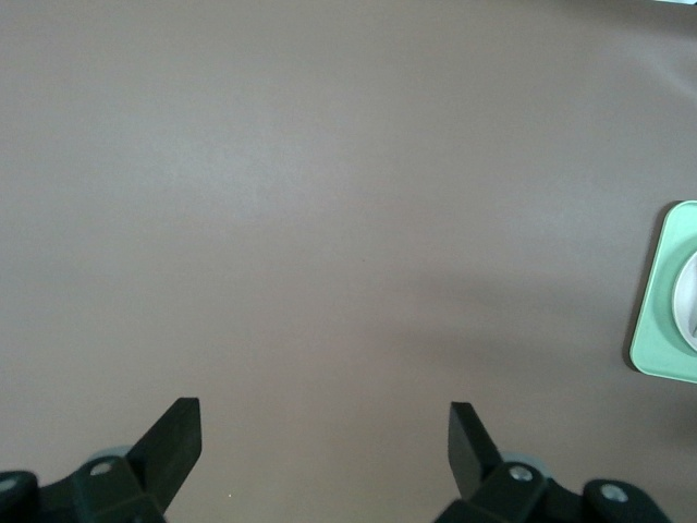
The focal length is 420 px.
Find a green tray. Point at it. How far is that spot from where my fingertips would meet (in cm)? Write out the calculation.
Where the fingertips would meet: pixel (325, 425), depth ≈ 16.4 cm
Green tray: pixel (659, 351), depth ≈ 63.7 cm
Ahead = object depth − fingertip depth = 63.7 − 16.4 = 47.3 cm
Right of the fingertips ≈ 47.9 cm
Down from the fingertips ≈ 6.8 cm
Distance = √(ahead² + right² + down²) = √(47.3² + 47.9² + 6.8²) = 67.7 cm
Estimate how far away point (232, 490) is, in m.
0.688
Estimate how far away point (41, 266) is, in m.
0.657
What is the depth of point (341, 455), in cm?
67.7
